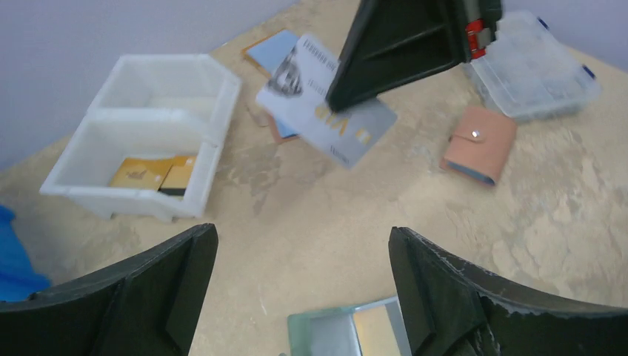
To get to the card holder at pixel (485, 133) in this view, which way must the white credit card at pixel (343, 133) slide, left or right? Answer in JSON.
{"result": "right"}
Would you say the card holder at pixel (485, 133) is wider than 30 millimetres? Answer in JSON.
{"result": true}
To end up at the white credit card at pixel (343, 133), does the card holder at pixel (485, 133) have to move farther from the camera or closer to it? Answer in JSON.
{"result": "closer"}
